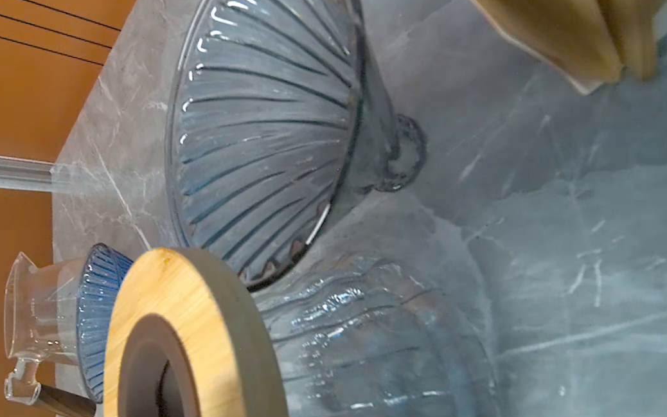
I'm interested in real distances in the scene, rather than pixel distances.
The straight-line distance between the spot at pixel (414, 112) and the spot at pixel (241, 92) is 7.4 cm.
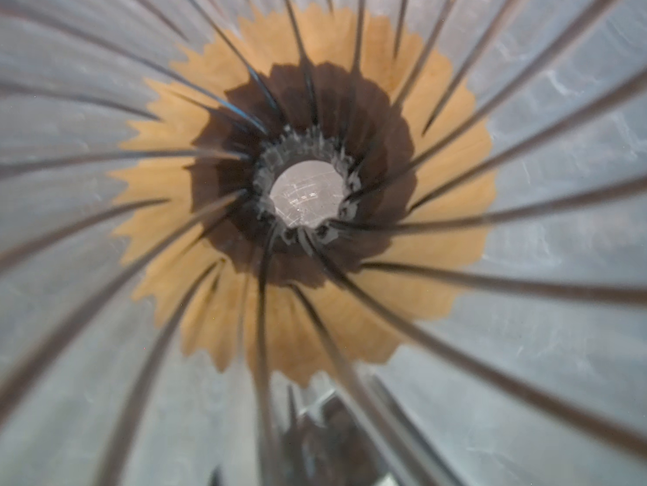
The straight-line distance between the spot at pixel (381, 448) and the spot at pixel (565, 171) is 21.4 cm.
